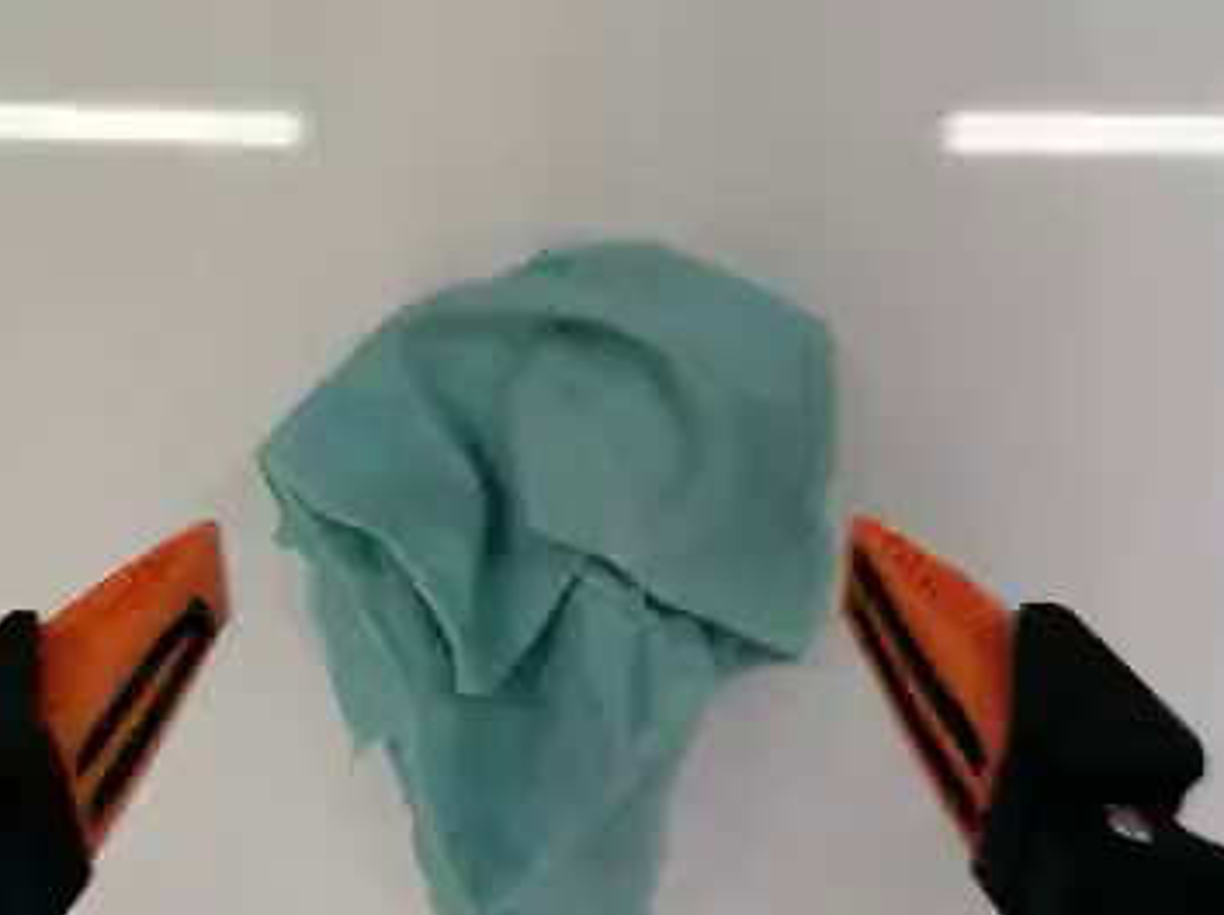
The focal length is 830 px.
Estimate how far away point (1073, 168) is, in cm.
29.8
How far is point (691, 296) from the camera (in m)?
0.285
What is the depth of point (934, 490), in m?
0.291
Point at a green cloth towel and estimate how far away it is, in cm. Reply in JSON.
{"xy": [549, 497], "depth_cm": 25.9}
